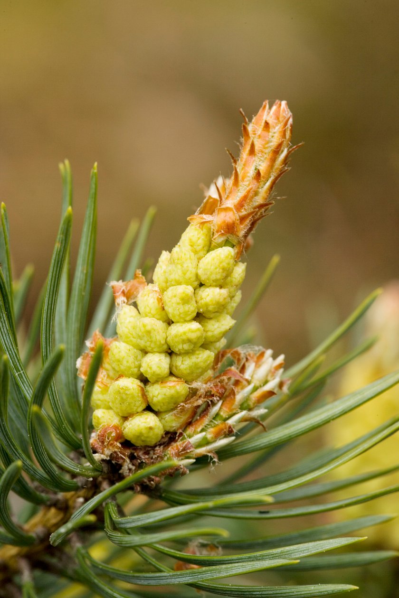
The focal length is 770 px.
<question>Please estimate the real-world length of the pollen cone cluster @ [193, 314], taking its longest visible dimension. In cm, please. Return JSON.</question>
<answer>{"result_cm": 4.6}</answer>
<question>How far off is the reddish brown scale @ [128, 289] from whoever took this picture? In cm, please. Return JSON.</question>
<answer>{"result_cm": 10.3}</answer>
<question>Any idea how far the reddish brown scale @ [128, 289] is from the pollen cone cluster @ [193, 314]? In cm, please. Return JSON.</question>
<answer>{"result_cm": 1.3}</answer>
